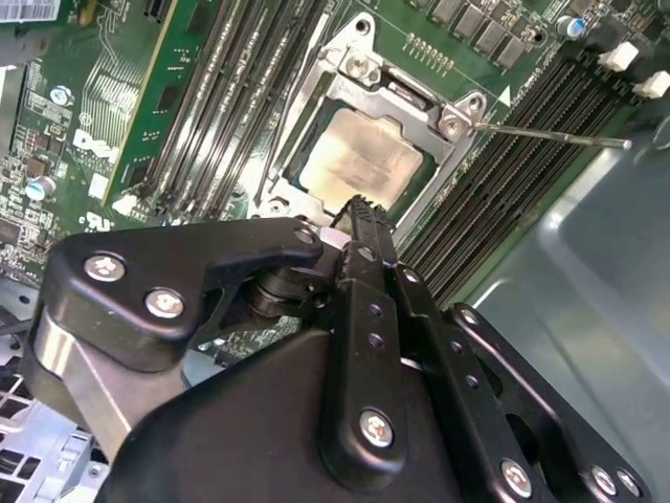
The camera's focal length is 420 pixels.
[request] I need to know which of the spot at [324, 223] and the spot at [469, 60] is farther from the camera.
[reply] the spot at [324, 223]
[request] i need the depth for the cpu cover @ [408, 100]
[reply] 16.6 cm
[request] From the camera's point of view, is the spot at [619, 50] or the spot at [506, 267] farther away?
[reply] the spot at [506, 267]
[request] When you look at this photo, can you tell me which of the two, the spot at [108, 288] or the spot at [409, 46], is positioned farther away from the camera that took it?
[reply] the spot at [409, 46]
[request] So how far away from us is the spot at [254, 71] in this picture?
[reply] 16.3 cm
